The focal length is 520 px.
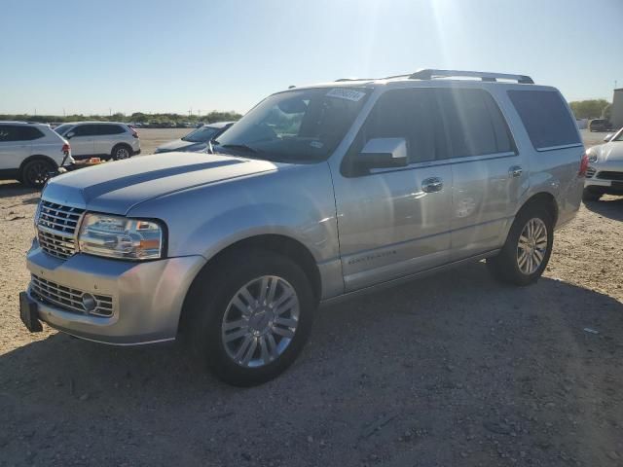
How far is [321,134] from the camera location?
3.78 m

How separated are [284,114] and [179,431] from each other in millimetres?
2604

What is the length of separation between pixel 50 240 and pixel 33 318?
48 cm

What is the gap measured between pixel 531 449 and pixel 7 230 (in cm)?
777

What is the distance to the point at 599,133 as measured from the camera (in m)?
43.2

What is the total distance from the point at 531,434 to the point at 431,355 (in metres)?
1.01

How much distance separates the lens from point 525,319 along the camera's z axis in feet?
14.5

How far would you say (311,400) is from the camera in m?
3.18

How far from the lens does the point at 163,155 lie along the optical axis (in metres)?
4.10

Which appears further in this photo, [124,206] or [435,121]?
[435,121]

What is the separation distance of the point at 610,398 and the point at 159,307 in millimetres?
2773

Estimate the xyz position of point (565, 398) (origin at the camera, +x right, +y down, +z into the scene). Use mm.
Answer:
(1562, 1017, 3186)

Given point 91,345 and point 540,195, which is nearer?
point 91,345

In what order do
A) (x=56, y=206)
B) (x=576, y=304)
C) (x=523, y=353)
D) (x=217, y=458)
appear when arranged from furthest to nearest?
(x=576, y=304), (x=523, y=353), (x=56, y=206), (x=217, y=458)

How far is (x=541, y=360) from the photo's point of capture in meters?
3.67

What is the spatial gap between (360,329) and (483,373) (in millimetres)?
1050

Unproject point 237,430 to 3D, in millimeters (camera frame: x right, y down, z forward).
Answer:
(-415, 1099, 2883)

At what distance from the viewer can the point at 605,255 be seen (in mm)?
6324

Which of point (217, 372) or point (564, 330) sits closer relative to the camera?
point (217, 372)

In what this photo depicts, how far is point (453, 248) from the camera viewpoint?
14.2ft

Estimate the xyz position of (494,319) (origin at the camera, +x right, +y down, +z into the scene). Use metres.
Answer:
(1.56, 0.73, 4.41)

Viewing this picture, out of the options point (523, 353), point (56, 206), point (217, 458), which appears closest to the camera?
point (217, 458)

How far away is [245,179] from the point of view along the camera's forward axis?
316 cm
